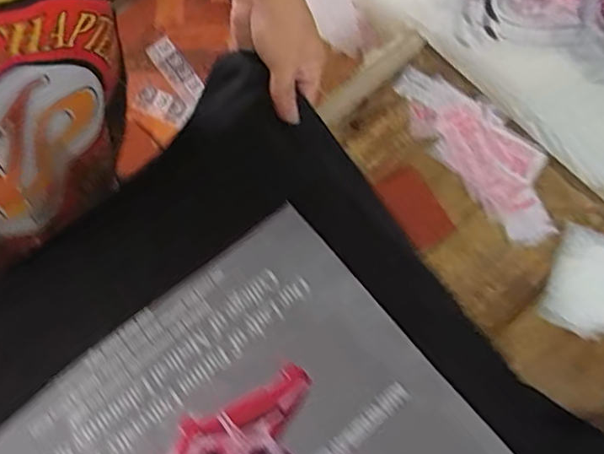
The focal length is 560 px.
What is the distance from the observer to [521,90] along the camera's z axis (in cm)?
75.7

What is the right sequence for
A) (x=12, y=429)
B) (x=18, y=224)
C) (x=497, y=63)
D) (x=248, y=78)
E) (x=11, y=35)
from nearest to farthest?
(x=11, y=35) → (x=12, y=429) → (x=18, y=224) → (x=248, y=78) → (x=497, y=63)

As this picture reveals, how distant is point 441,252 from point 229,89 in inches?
11.17

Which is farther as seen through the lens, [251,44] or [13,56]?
[251,44]

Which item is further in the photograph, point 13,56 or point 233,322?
point 233,322

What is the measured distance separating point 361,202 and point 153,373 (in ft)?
0.742

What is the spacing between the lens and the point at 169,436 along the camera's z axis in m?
0.397

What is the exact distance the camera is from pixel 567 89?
0.760 meters

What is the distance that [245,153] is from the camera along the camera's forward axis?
0.479 meters

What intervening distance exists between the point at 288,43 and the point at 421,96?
223 millimetres

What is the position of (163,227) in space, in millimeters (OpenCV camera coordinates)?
(-126, 1, 487)

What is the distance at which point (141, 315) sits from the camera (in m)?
0.406

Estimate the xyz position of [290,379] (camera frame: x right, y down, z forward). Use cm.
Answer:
(-1.2, 11.3, 42.4)

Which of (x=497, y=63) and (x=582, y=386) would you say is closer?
(x=582, y=386)

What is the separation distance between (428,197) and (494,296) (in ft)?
0.392

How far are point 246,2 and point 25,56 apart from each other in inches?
9.44

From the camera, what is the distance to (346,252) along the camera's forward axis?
45.2 centimetres

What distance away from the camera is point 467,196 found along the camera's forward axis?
63.6cm

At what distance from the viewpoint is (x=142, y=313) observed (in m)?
0.406

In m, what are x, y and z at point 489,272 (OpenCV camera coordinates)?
(0.184, 0.046, 0.623)

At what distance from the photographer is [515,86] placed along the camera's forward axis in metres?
0.760

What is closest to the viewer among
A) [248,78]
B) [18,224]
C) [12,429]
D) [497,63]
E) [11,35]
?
[11,35]

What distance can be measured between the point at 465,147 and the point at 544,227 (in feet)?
0.372
